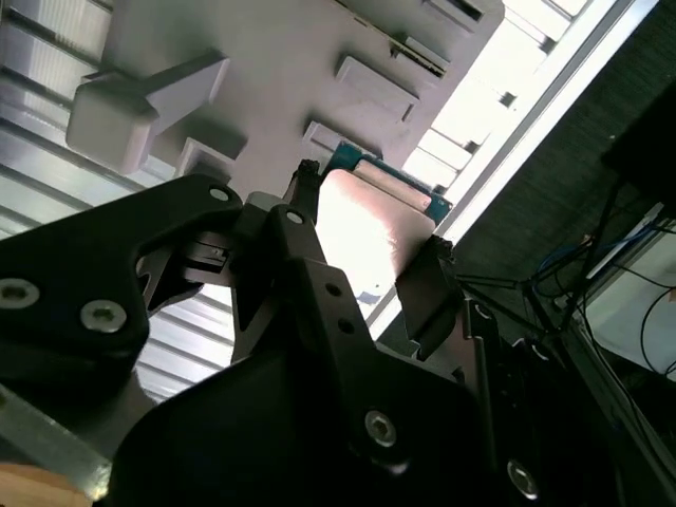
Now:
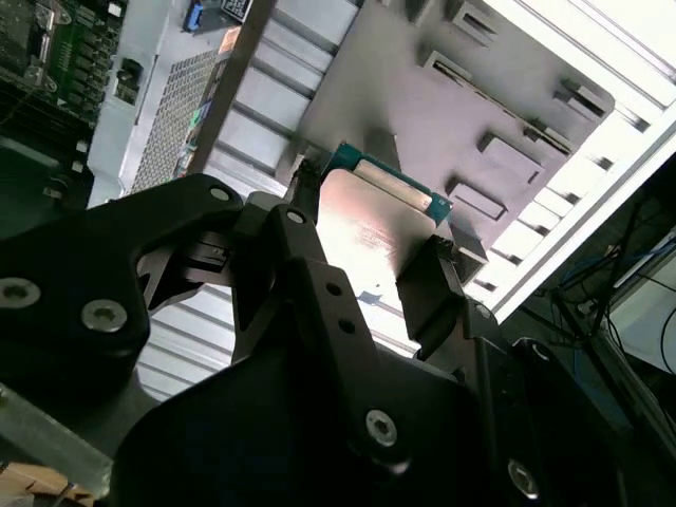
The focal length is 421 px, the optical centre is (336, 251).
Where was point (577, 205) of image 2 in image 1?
[476, 155]
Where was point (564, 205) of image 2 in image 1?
[461, 154]
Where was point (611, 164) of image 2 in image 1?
[512, 99]
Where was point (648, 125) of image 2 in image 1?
[554, 43]
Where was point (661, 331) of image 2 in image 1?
[641, 325]
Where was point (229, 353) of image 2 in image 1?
hidden
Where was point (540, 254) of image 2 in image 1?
hidden
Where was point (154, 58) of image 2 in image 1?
out of view
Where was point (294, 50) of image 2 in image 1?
out of view
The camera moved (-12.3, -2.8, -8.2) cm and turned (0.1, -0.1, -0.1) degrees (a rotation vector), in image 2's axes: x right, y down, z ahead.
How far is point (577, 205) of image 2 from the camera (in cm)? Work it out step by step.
In image 1: (476, 155)
Lens distortion: small
Without the rotation = (476, 155) rotated by (-0.1, 0.1, 0.1) degrees = (477, 156)
Shift in x = 477 - 577 = -100 px
Pixels from centre = 477 - 336 = 141 px
Depth = (focal length * move right - pixels from centre * move ahead) / shift = (421 * (-12.3) - 141 * (-8.2)) / (-100) = (-5178.3 - (-1156.2)) / (-100) = -4022.1 / (-100) = 40.2 cm
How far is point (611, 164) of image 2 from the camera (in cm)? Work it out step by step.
In image 1: (512, 99)
Lens distortion: small
Without the rotation = (512, 99) rotated by (-0.1, 0.1, 0.1) degrees = (513, 100)
Shift in x = 513 - 611 = -98 px
Pixels from centre = 513 - 336 = 177 px
Depth = (focal length * move right - pixels from centre * move ahead) / shift = (421 * (-12.3) - 177 * (-8.2)) / (-98) = (-5178.3 - (-1451.4)) / (-98) = -3726.9 / (-98) = 38.0 cm
